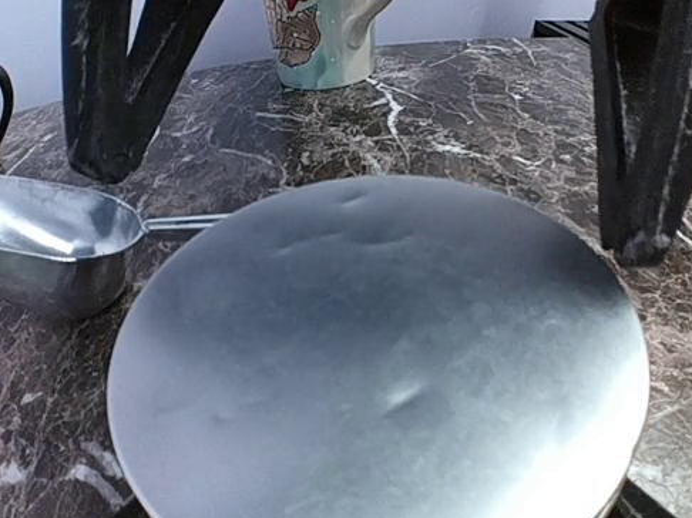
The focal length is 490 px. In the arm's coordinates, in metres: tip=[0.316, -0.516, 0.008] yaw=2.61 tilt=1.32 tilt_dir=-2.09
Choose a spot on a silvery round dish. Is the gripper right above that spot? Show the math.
Silvery round dish: pixel (382, 373)
Spot straight below the gripper: (388, 488)
Error right in the image ~ 0.000 m
Error up in the image ~ -0.001 m
Image right, in the arm's axes = (cos(yaw), sin(yaw)) = (cos(2.61), sin(2.61)) = (-0.862, 0.507)
Image up, in the arm's axes = (-sin(yaw), cos(yaw)) = (-0.507, -0.862)
Move = error right * image right + error up * image up = 0.000 * (-0.862, 0.507) + (-0.001) * (-0.507, -0.862) = (0.001, 0.001) m
New position = tip + move = (0.316, -0.516) + (0.001, 0.001) = (0.317, -0.515) m
Length of the move = sqrt(0.001**2 + 0.001**2) = 0.001 m
Lined up (within 0.02 m)? 0.001 < 0.02, so yes
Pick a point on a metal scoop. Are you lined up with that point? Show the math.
Metal scoop: pixel (43, 263)
Spot straight below the gripper: (388, 488)
Error right in the image ~ -0.107 m
Error up in the image ~ 0.055 m
Image right, in the arm's axes = (cos(yaw), sin(yaw)) = (cos(2.61), sin(2.61)) = (-0.862, 0.507)
Image up, in the arm's axes = (-sin(yaw), cos(yaw)) = (-0.507, -0.862)
Move = error right * image right + error up * image up = -0.107 * (-0.862, 0.507) + 0.055 * (-0.507, -0.862) = (0.064, -0.102) m
New position = tip + move = (0.316, -0.516) + (0.064, -0.102) = (0.380, -0.618) m
Length of the move = sqrt(0.064**2 + (-0.102)**2) = 0.120 m
Lined up (within 0.02 m)? 0.120 >= 0.02, so no
